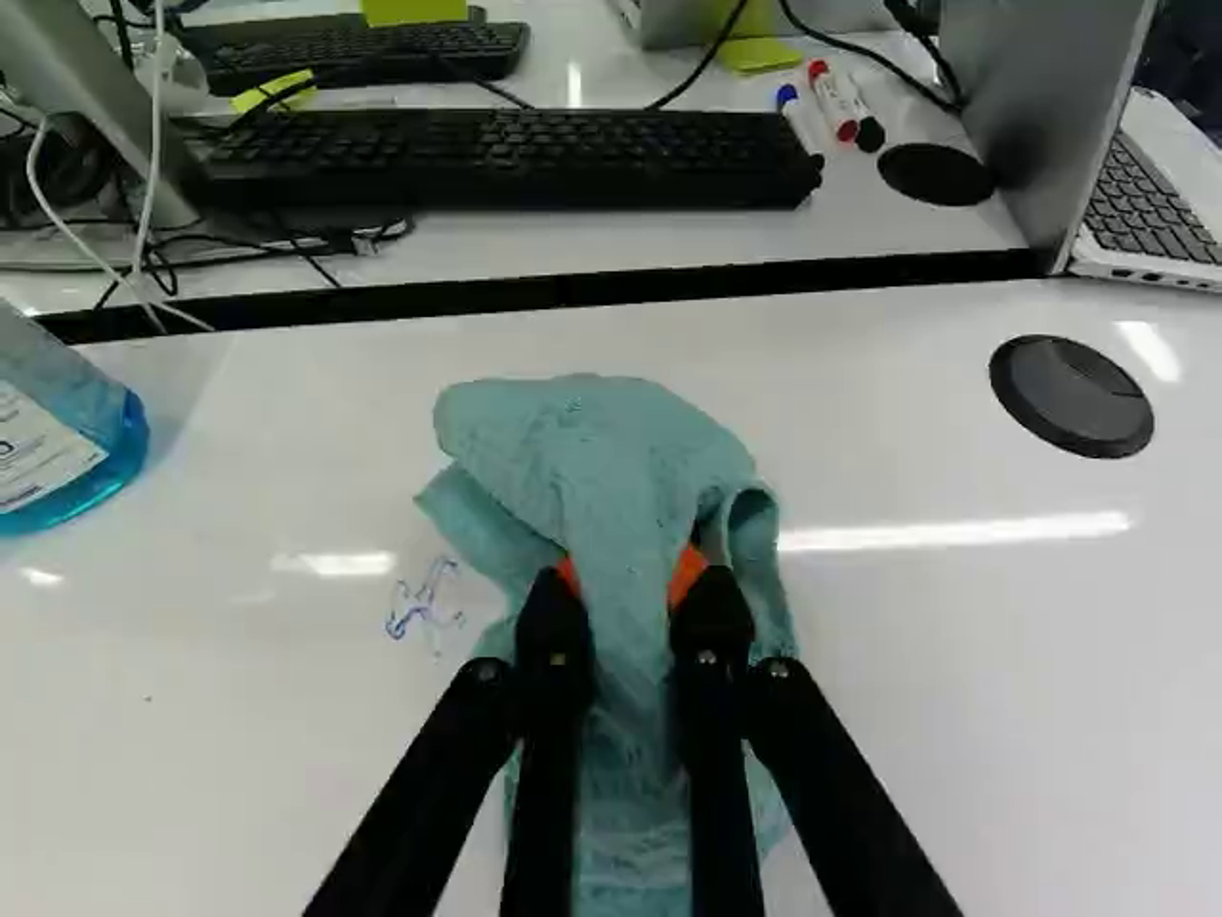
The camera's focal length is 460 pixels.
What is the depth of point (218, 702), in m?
0.188
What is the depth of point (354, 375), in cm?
27.3
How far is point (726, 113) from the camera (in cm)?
37.0
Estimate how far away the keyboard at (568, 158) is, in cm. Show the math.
Real size ≈ 45.4 cm
Endpoints: (203, 160), (821, 158)
Size in pixels = √((821 - 203)² + (160 - 158)²) = 618 px
Depth = focal length × real size / size in pixels = 460 × 45.4 / 618 = 33.8 cm
